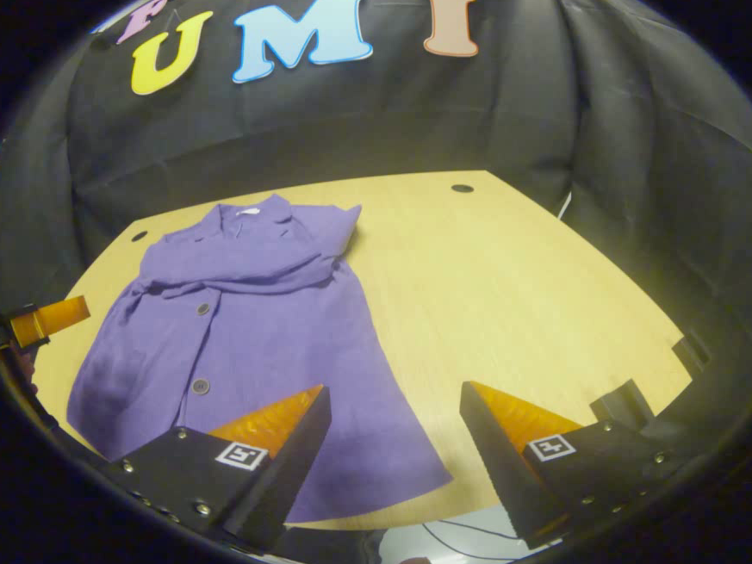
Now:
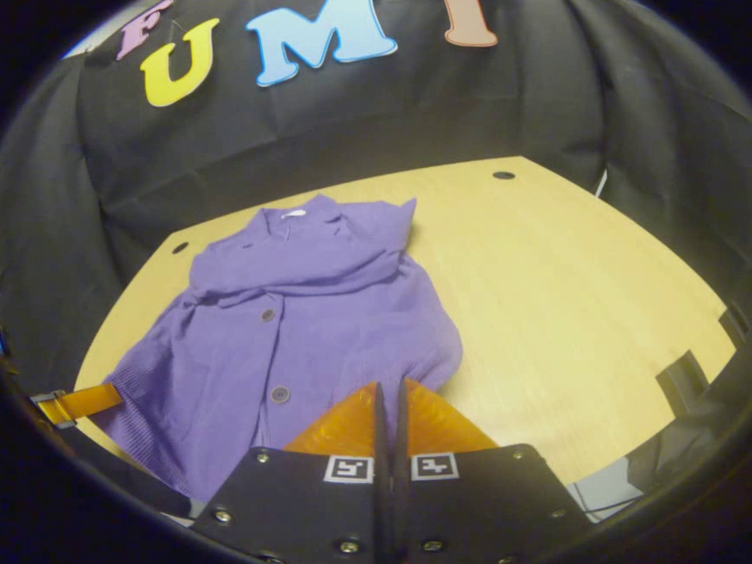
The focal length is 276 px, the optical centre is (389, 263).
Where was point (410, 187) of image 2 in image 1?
[365, 193]
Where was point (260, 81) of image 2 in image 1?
[236, 77]
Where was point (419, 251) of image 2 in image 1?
[357, 258]
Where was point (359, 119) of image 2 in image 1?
[325, 122]
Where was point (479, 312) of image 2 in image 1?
[404, 323]
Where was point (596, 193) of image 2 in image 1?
[558, 213]
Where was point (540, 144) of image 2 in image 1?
[506, 159]
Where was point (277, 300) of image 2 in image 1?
[215, 295]
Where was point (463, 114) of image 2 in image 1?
[430, 124]
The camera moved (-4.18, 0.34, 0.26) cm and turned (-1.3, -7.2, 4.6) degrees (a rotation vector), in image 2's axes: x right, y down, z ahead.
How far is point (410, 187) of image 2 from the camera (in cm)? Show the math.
Same point in image 1: (365, 193)
Lens distortion: too large to triangulate
Depth ≈ 61.8 cm
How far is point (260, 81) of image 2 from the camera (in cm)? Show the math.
Same point in image 1: (236, 77)
Lens distortion: too large to triangulate
Depth ≈ 48.8 cm
